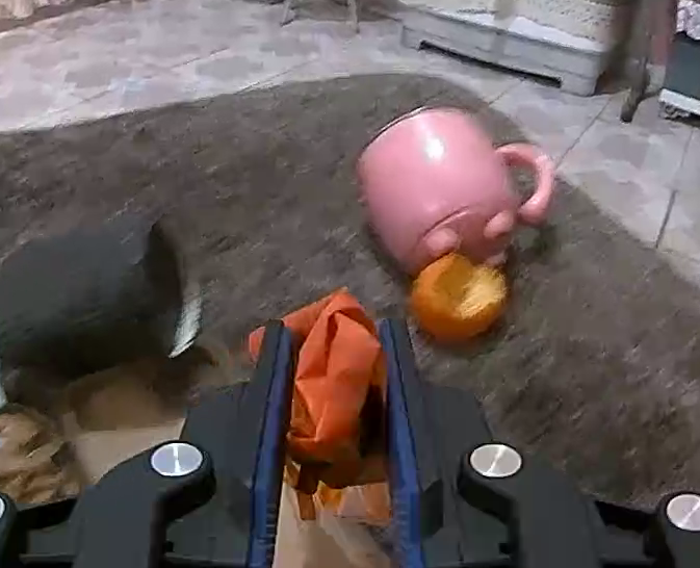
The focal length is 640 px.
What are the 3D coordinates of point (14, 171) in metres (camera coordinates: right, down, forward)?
(-0.216, -0.066, 0.369)

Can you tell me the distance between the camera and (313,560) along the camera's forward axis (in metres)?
0.211

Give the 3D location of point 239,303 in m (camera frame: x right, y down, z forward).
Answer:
(-0.054, 0.010, 0.313)

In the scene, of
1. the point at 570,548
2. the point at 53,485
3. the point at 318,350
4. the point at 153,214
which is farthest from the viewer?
the point at 153,214

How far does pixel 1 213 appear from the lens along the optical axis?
34.1cm

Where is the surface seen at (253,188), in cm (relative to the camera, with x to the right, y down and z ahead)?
(-5.8, -5.7, 38.2)

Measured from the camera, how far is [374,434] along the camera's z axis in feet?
0.368

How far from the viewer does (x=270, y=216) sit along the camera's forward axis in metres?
0.365

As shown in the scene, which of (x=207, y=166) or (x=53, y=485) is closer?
(x=53, y=485)

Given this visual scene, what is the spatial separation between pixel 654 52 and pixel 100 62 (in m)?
1.892

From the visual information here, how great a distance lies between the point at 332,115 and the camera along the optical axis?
0.452 metres

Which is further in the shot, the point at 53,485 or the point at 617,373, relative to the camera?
the point at 617,373

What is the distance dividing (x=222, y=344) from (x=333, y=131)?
203mm

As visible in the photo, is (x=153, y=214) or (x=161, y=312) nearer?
(x=161, y=312)

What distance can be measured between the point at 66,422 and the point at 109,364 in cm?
3.2

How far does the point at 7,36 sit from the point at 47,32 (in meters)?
0.170

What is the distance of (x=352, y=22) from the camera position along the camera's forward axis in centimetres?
236.9

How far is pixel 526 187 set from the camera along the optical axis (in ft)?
1.162

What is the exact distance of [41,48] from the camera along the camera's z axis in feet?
6.654

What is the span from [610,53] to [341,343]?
6.984ft

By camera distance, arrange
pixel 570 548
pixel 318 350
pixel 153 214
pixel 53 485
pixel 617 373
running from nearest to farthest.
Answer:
1. pixel 570 548
2. pixel 318 350
3. pixel 53 485
4. pixel 617 373
5. pixel 153 214

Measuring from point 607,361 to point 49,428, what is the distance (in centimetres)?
24.2

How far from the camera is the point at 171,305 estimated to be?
0.259m
